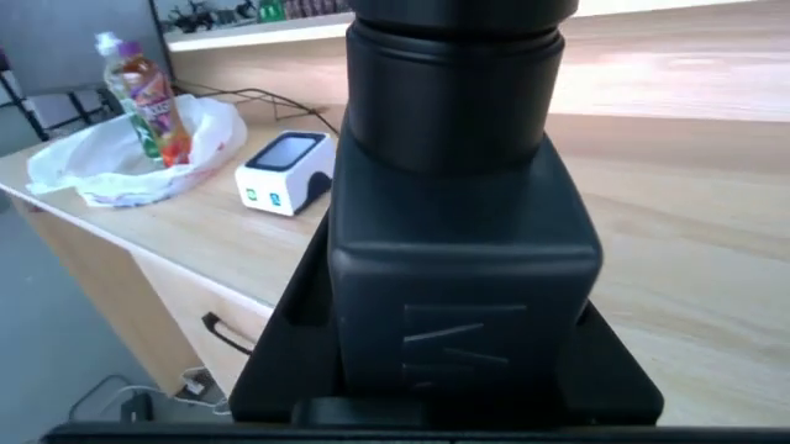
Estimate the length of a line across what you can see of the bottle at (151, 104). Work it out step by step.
Real size ≈ 6.0 cm
Opposite edges: (137, 112), (172, 93)
Apparent size = √((172 - 137)² + (112 - 93)²) = 40 px
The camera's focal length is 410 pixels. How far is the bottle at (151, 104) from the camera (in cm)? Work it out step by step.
Depth = focal length · real size / apparent size = 410 · 6.0 / 40 = 61.5 cm
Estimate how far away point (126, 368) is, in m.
1.55
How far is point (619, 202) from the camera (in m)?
0.42
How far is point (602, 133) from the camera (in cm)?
53.9
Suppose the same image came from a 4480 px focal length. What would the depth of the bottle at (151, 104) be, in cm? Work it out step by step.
Depth = focal length · real size / apparent size = 4480 · 6.0 / 40 = 672.0 cm
